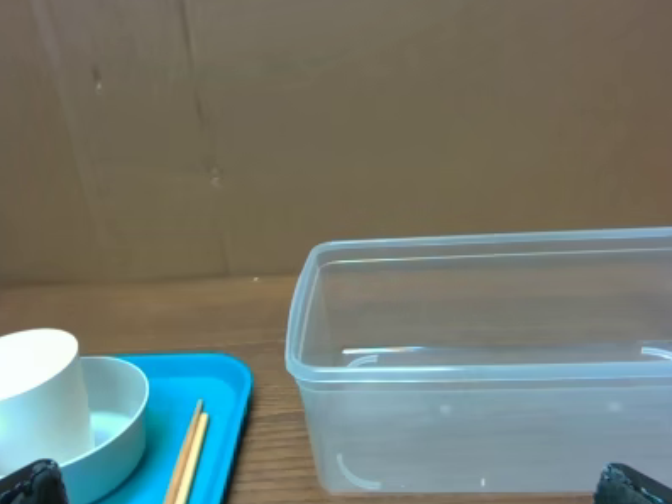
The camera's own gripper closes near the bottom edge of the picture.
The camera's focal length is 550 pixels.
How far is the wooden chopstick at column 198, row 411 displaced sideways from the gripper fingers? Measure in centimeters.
9.7 to the left
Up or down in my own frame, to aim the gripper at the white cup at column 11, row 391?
down
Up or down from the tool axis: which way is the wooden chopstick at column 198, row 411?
down
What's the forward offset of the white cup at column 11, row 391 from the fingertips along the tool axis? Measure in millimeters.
194
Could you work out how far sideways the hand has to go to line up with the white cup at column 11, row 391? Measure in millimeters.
187 to the left
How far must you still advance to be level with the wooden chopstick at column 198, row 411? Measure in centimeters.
26.3
